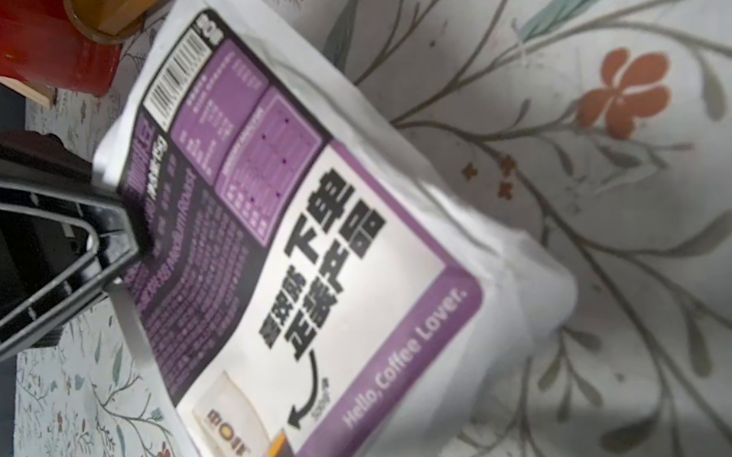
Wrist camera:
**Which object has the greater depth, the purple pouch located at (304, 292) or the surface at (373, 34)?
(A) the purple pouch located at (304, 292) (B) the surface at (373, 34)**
B

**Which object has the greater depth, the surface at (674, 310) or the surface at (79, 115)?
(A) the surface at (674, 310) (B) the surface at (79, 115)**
B

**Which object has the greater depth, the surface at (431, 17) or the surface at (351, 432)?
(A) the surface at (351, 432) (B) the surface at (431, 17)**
B

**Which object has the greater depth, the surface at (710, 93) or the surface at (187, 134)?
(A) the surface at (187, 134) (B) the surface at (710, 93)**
A

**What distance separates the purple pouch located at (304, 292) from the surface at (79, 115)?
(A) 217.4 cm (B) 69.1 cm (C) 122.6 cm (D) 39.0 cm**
D

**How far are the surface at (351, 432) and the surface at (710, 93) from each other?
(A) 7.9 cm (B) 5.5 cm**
A

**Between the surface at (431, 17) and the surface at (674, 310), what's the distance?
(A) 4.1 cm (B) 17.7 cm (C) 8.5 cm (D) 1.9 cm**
C

